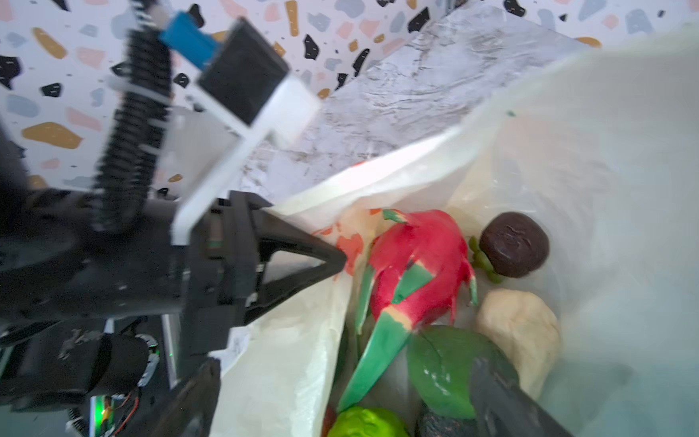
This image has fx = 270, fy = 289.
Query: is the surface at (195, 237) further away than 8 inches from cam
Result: Nope.
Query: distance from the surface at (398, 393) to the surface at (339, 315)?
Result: 4.9 inches.
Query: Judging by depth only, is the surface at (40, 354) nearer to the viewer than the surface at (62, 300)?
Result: Nope.
